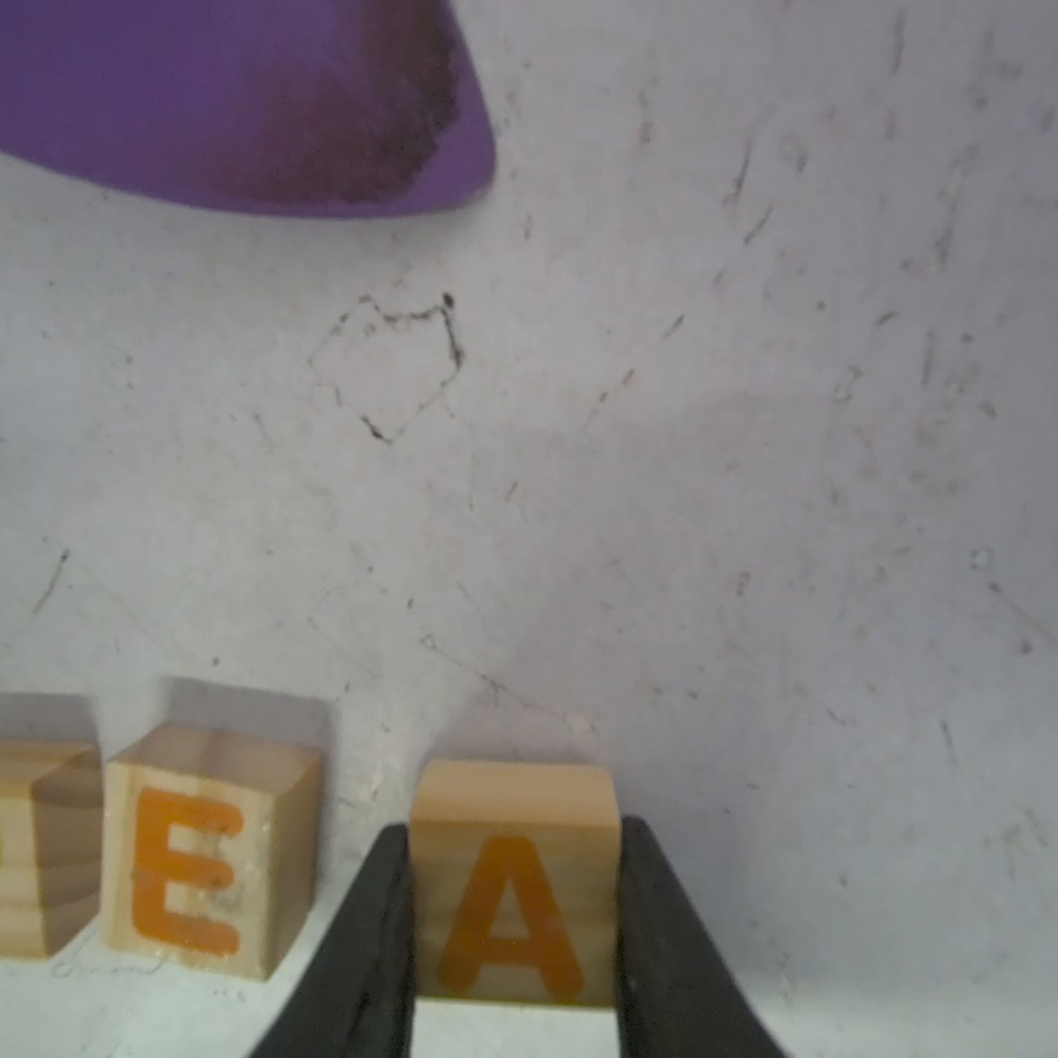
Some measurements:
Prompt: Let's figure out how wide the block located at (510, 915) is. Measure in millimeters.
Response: 29 millimeters

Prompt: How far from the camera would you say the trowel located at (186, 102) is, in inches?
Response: It's about 3.2 inches away.

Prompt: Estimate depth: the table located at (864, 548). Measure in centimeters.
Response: I'd estimate 9.2 centimeters.

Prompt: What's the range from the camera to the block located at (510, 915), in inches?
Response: About 3.3 inches.

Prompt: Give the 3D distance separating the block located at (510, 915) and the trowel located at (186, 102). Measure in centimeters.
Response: About 11.3 centimeters, straight-line.

